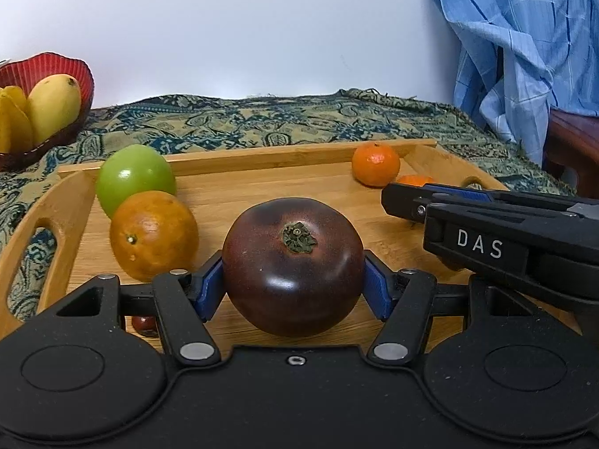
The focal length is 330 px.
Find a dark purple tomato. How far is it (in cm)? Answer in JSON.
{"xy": [291, 255], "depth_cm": 12.0}
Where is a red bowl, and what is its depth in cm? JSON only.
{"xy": [25, 73], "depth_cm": 38.9}
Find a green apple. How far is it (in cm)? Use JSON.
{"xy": [133, 169], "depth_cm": 19.9}
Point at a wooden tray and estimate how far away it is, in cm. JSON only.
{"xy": [217, 183], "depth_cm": 27.5}
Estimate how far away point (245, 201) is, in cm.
25.7
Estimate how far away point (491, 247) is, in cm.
9.4
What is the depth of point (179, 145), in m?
0.35
